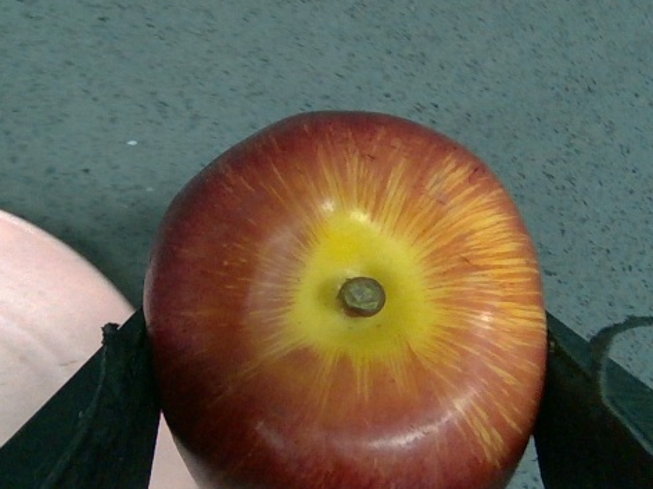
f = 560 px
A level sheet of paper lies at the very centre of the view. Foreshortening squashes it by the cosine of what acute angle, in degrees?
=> 24 degrees
